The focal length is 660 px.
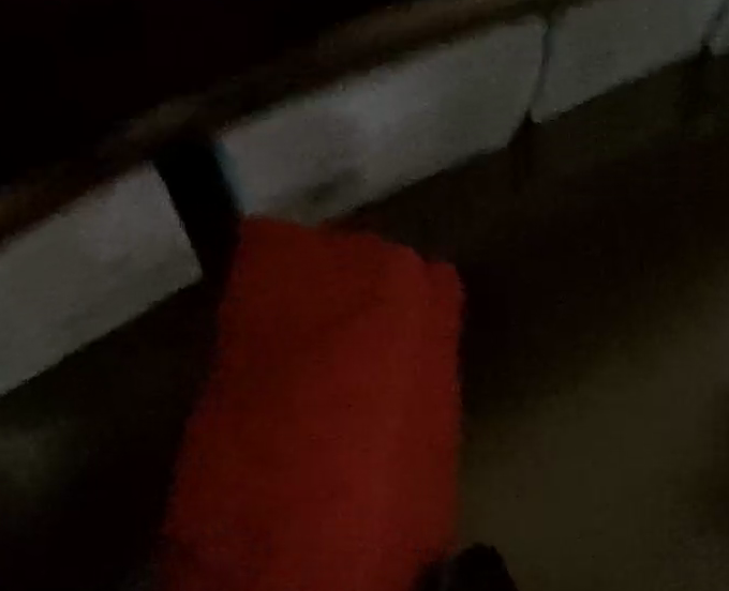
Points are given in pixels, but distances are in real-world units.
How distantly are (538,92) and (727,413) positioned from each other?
0.360ft

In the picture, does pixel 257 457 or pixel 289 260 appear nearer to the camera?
pixel 257 457

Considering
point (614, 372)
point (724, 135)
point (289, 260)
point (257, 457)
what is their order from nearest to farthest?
point (257, 457), point (289, 260), point (614, 372), point (724, 135)

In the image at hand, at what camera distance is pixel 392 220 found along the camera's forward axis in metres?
0.190

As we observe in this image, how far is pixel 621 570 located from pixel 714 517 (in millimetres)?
31

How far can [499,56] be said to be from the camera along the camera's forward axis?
0.165 m

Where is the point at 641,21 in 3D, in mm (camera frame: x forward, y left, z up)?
(187, -90, 91)

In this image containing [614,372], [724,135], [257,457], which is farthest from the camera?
[724,135]

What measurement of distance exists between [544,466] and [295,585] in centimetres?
7.9

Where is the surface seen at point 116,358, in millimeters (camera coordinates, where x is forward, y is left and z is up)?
(170, 68, -16)

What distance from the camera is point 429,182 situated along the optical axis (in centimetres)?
19.6

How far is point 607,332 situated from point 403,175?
7.3 centimetres

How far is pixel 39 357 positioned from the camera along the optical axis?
0.163 metres

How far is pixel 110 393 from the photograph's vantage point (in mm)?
166

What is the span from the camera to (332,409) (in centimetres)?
11.6

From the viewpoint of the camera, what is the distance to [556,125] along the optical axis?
207mm

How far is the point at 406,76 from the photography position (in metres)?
0.154

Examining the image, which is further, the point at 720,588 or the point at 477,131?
the point at 477,131

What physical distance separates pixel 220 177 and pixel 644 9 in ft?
0.468

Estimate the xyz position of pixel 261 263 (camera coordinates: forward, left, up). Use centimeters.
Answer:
(13.6, 2.2, 0.7)

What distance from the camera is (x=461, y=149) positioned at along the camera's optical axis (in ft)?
0.640

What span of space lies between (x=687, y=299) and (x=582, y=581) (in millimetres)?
88

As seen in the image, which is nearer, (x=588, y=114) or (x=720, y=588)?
(x=720, y=588)
